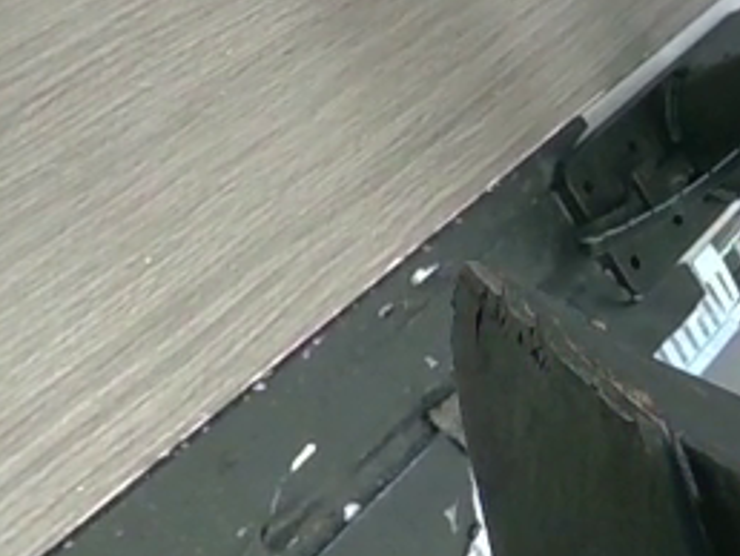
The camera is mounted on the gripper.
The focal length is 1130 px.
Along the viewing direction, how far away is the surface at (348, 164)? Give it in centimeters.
Approximately 45.4 cm.
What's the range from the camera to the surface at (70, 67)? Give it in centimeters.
38.8 cm from the camera.
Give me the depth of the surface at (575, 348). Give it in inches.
About 4.5 in from the camera.
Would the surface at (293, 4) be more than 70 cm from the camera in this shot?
no
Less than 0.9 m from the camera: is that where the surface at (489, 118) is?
yes
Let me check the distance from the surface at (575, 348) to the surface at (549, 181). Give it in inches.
About 16.3 in, straight-line.
